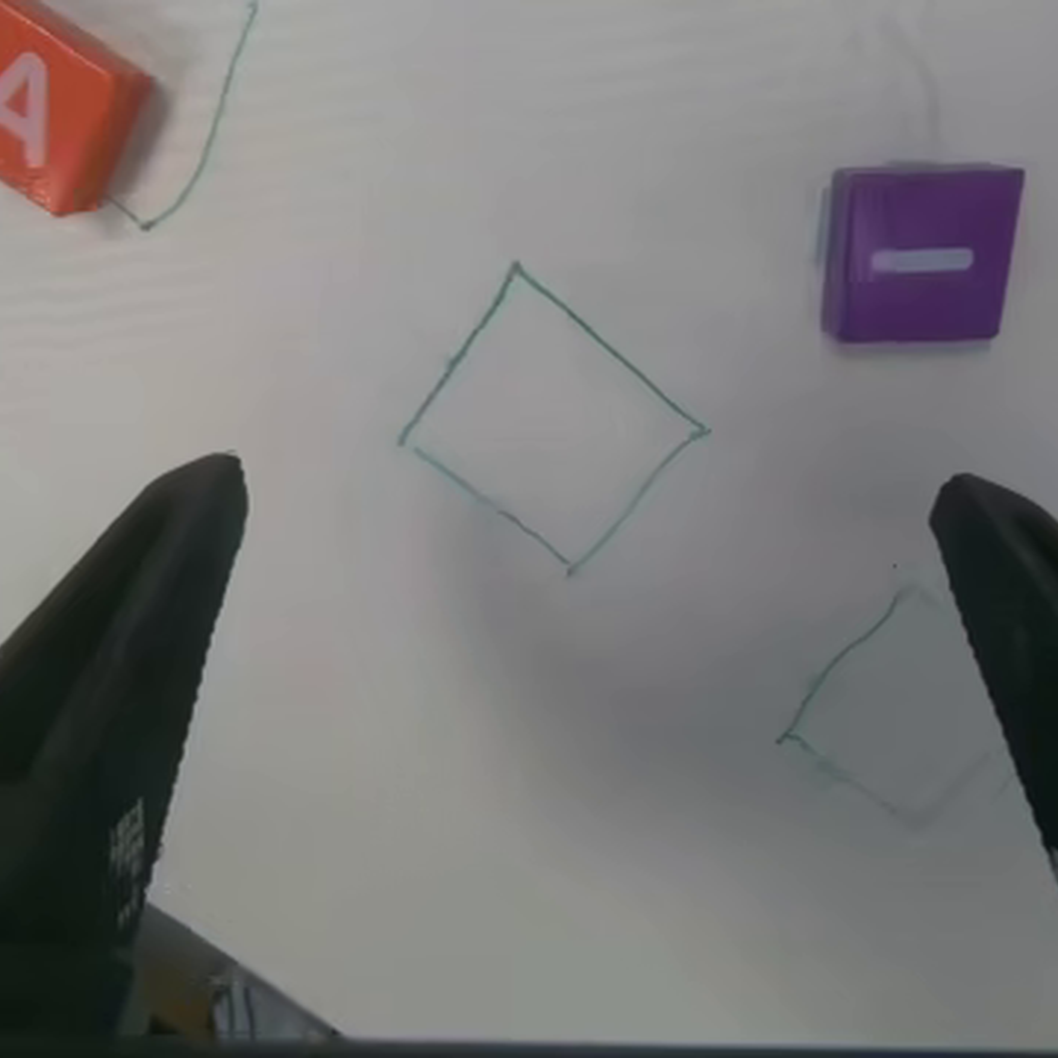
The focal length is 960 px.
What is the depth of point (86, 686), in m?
0.086
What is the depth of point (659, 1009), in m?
0.272
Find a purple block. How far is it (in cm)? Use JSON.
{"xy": [921, 218], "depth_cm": 16.6}
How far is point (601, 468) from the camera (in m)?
0.206
